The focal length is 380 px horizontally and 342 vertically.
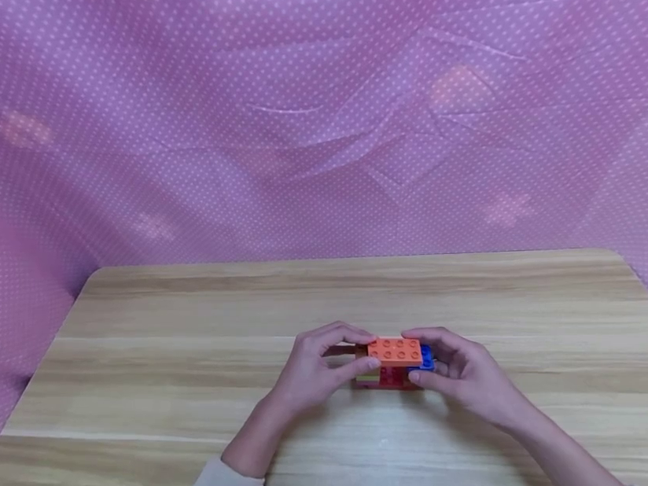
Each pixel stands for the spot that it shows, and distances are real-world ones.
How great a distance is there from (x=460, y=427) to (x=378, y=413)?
10.4 centimetres

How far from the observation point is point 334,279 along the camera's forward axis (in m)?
0.704

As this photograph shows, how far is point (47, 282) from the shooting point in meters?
0.648

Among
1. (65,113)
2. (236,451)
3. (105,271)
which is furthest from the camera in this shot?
(105,271)

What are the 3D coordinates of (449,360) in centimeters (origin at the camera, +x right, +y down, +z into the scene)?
(16.1, 16.8, 50.7)

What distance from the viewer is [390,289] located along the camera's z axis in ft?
2.229

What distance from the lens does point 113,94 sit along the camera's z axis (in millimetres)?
471

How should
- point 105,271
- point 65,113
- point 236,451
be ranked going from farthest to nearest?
point 105,271 > point 65,113 > point 236,451

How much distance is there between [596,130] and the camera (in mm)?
535

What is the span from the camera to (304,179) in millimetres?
599

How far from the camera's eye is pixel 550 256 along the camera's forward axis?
0.721 metres

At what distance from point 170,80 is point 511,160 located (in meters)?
0.495

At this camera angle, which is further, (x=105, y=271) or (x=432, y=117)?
(x=105, y=271)

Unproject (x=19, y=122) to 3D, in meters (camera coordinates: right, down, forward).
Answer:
(-0.427, -0.187, 0.493)

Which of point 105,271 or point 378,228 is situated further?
point 105,271

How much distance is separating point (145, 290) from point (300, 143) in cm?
45.5

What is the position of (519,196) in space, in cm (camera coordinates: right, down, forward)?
(31.2, -8.3, 63.1)

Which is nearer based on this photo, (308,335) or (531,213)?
(308,335)

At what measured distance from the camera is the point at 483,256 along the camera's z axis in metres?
0.731

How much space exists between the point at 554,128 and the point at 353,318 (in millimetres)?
428

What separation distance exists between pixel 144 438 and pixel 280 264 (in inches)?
15.17

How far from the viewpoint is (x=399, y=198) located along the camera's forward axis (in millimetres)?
636

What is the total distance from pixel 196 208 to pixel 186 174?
0.254 feet
